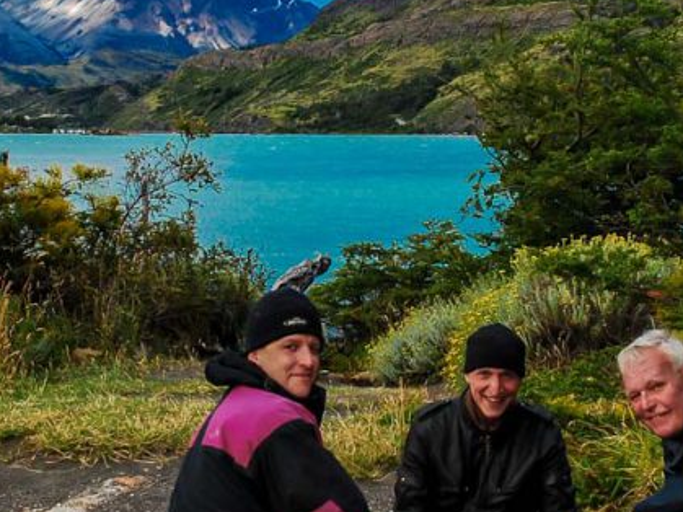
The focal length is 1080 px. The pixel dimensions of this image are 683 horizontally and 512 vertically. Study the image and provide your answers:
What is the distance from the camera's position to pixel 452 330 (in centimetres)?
1145

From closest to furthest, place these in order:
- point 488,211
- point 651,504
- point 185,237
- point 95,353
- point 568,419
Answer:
point 651,504, point 568,419, point 95,353, point 185,237, point 488,211

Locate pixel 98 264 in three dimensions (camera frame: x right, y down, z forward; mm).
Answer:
(-3022, 112, 13275)

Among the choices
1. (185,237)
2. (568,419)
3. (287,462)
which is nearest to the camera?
(287,462)

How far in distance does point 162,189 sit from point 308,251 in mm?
22257

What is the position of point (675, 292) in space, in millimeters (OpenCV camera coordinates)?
(2395, 264, 7833)

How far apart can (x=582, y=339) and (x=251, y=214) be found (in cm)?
4023

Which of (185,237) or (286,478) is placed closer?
(286,478)

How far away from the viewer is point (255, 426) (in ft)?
10.7

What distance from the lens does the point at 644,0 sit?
9.97 meters

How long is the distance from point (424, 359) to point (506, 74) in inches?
237

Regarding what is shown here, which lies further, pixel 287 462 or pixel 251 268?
pixel 251 268

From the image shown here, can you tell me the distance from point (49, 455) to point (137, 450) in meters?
0.56

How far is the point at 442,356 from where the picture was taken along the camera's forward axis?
37.3ft

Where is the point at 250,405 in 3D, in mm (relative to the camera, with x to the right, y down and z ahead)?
(-280, 458, 3290)

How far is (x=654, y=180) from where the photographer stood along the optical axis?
31.1 ft

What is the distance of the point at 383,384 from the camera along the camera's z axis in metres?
11.9

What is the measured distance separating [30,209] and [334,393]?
5.23m

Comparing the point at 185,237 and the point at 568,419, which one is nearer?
the point at 568,419

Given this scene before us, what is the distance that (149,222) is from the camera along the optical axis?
14.2 m

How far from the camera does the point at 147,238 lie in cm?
1408

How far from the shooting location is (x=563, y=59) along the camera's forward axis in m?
16.4

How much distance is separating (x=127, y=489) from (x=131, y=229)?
323 inches
